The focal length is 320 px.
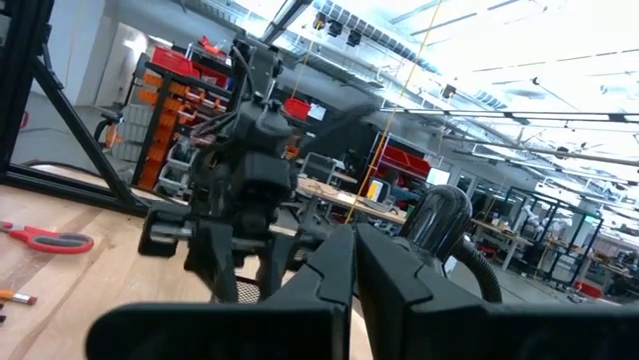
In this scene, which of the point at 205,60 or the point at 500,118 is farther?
the point at 500,118

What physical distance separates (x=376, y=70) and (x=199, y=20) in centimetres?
271.6

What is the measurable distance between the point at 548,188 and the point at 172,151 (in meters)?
5.58

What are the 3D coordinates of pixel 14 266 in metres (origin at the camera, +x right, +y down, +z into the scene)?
(-0.368, 0.102, 0.385)

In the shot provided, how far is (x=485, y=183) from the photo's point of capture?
5.29m

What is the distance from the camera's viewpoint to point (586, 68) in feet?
12.33

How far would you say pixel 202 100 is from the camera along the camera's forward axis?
2.43 metres

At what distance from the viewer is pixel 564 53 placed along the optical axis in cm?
367.8

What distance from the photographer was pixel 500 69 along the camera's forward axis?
4.42m

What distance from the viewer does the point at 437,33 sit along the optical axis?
423.6cm

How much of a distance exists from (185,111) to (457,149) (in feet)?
14.36

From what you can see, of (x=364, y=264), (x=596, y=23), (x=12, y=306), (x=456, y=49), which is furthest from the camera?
(x=456, y=49)

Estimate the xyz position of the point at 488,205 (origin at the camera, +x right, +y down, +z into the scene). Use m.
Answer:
(2.677, 0.382, 5.135)

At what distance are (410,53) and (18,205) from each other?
4.69 meters

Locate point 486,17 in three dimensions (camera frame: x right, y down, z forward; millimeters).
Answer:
(1891, -1867, 3654)

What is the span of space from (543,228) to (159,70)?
5.61 meters

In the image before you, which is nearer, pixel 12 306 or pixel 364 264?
pixel 364 264

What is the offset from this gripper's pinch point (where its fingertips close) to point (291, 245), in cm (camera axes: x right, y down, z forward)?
(-4.0, 4.5, 21.0)

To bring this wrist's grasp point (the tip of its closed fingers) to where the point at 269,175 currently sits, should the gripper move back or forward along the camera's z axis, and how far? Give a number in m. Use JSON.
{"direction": "forward", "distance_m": 0.200}

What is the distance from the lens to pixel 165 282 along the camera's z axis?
1.530ft

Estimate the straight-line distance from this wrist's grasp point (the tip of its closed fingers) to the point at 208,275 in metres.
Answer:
0.21

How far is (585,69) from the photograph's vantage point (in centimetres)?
377.8

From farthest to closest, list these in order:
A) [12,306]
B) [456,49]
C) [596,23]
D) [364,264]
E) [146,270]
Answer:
[456,49] > [596,23] > [146,270] > [12,306] > [364,264]

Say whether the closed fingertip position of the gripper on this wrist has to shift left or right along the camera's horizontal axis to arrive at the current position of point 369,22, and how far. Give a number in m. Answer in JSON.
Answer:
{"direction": "right", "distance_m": 0.619}

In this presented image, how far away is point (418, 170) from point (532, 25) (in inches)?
85.52

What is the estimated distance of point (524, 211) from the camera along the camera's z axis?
5130mm
